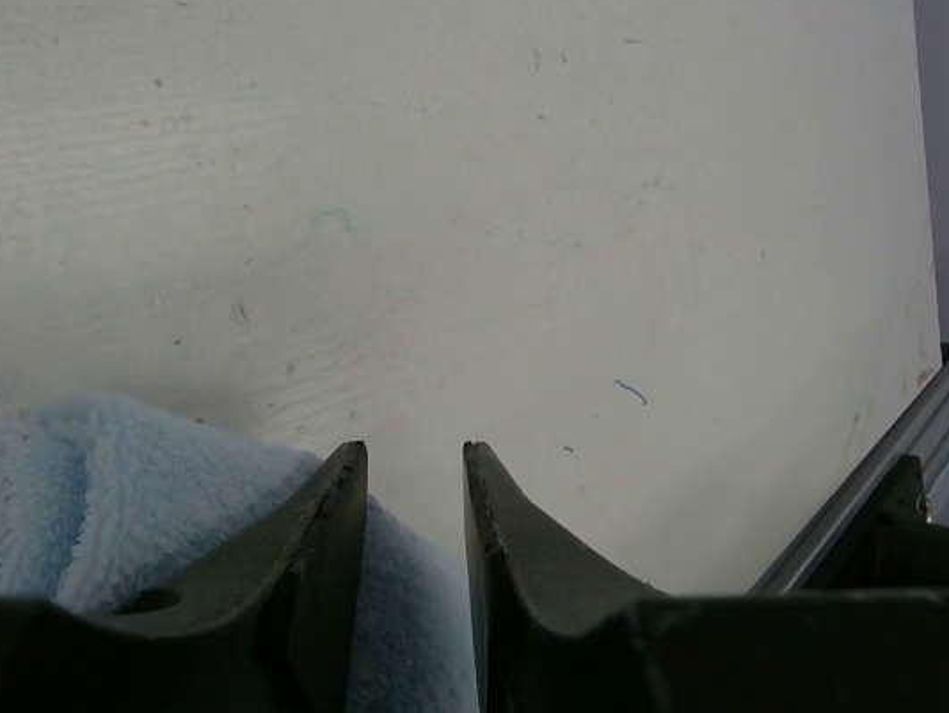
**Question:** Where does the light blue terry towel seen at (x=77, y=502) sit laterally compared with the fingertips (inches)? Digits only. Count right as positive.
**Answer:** -2.5

